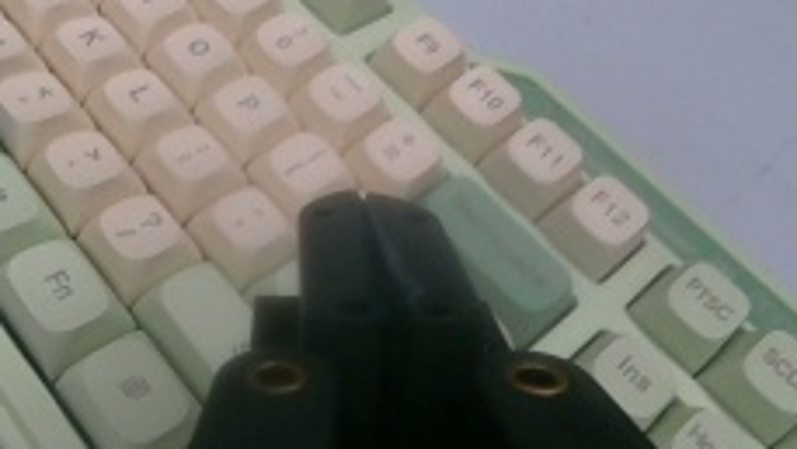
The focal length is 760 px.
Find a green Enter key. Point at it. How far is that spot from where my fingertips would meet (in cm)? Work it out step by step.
Where the fingertips would meet: at (361, 280), depth ≈ 11.2 cm
Green Enter key: at (495, 252), depth ≈ 15.2 cm
Forward = object depth − fingertip depth = 15.2 − 11.2 = 4.0 cm
Right of the fingertips ≈ 3.0 cm
Down from the fingertips ≈ -0.3 cm
Distance = √(forward² + right² + down²) = √(4.0² + 3.0² + (-0.3)²) = 5.0 cm
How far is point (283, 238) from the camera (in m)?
0.148
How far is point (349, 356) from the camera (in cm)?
7.7
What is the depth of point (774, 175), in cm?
24.7
